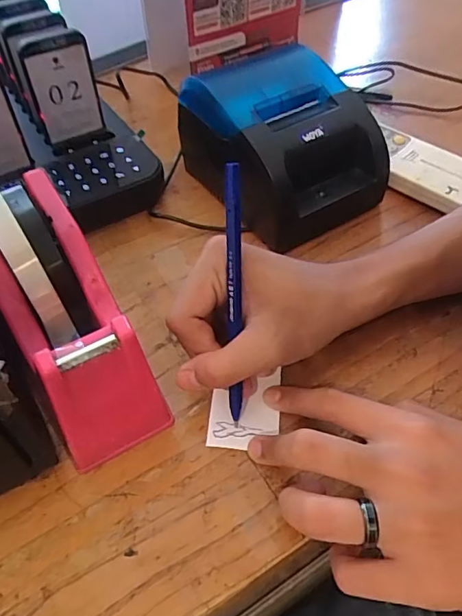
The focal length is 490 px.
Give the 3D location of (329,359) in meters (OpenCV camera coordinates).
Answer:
(0.061, 0.032, 0.306)

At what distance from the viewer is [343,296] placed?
273 mm

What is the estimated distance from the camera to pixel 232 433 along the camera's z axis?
277mm

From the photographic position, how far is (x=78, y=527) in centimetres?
24.5

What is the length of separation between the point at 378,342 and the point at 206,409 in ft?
0.387

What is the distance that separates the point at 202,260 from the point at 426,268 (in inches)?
5.32

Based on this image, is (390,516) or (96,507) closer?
(390,516)

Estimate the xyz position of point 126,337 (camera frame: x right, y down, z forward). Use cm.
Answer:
(-4.7, 1.3, 22.1)

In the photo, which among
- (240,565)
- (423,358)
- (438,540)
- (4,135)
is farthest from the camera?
(4,135)

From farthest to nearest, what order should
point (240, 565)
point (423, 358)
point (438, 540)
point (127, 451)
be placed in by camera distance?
1. point (423, 358)
2. point (127, 451)
3. point (240, 565)
4. point (438, 540)

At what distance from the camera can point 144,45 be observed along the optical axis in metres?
0.590

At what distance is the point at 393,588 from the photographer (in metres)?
0.210

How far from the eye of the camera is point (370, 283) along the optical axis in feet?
0.918

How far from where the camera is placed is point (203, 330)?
0.259m

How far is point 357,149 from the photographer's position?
0.363 metres

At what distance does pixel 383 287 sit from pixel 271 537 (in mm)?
147

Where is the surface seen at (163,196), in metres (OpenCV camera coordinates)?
(-0.057, -0.094, 0.415)

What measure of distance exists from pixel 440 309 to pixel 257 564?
0.655 feet

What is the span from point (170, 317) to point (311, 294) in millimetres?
77

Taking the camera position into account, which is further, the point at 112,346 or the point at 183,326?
the point at 183,326

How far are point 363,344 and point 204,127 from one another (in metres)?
0.202

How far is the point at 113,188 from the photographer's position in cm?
37.2

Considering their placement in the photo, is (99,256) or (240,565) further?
(99,256)
